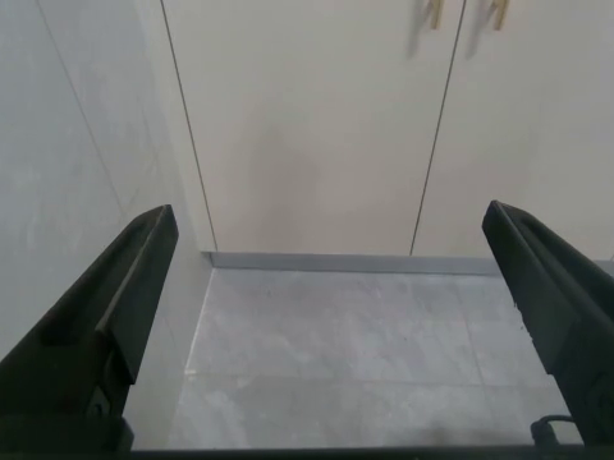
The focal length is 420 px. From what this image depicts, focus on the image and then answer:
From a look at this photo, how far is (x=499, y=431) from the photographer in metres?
0.711

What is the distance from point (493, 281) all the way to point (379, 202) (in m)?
0.391

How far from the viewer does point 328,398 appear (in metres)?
0.753

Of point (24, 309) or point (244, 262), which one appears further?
point (244, 262)

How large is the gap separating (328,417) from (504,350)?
382mm

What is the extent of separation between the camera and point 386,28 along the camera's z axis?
22.24 inches

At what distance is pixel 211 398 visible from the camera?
0.746 meters

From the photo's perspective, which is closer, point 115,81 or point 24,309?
point 24,309

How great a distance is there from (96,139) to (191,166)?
244 mm

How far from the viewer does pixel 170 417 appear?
2.318 ft

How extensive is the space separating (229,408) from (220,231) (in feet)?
1.086

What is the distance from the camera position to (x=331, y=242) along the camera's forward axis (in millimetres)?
839

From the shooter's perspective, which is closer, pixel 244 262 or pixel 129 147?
pixel 129 147

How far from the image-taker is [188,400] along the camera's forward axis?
2.436 feet

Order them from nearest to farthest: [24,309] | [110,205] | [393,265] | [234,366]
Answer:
[24,309]
[110,205]
[234,366]
[393,265]

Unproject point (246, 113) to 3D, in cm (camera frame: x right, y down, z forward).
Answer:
(-9.7, -18.5, 65.5)

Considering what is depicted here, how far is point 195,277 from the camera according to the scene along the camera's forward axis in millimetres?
839

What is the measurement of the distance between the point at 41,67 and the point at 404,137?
50.1 cm

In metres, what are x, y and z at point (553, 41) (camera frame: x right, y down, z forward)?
(0.339, -0.260, 0.573)

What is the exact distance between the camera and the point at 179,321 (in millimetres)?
752

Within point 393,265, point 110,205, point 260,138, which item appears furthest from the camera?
point 393,265

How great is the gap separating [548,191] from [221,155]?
582 millimetres

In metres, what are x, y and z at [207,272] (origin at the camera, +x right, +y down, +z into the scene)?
(-0.220, 0.094, 0.912)
